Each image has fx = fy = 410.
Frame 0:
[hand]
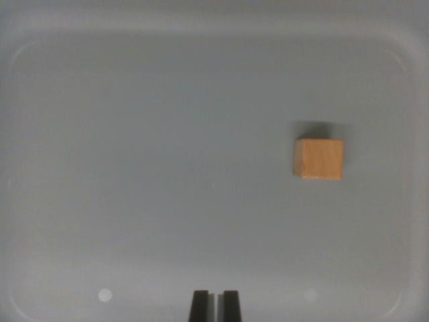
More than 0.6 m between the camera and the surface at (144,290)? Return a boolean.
false
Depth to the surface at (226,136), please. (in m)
0.489 m
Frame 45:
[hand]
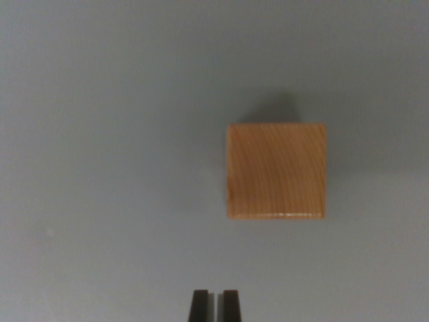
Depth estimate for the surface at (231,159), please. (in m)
0.181 m
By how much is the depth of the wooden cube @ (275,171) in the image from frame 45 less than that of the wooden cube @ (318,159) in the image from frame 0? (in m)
0.266 m
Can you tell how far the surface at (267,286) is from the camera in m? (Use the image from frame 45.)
0.227 m
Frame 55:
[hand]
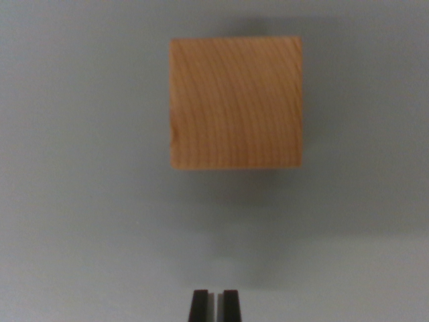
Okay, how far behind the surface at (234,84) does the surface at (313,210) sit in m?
0.046 m
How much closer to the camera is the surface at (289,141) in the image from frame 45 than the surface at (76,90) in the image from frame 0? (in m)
0.303 m
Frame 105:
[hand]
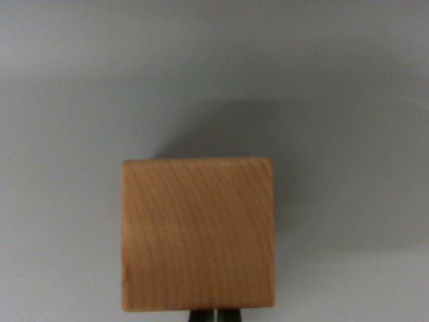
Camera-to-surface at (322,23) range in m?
0.161 m
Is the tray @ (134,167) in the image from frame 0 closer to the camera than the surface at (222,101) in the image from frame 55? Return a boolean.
false
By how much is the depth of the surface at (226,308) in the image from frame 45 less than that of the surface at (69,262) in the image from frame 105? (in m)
0.030 m
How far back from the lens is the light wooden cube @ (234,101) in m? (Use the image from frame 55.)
0.134 m
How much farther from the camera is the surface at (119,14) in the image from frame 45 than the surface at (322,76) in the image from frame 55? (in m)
0.047 m
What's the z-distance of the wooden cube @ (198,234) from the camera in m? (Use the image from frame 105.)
0.118 m
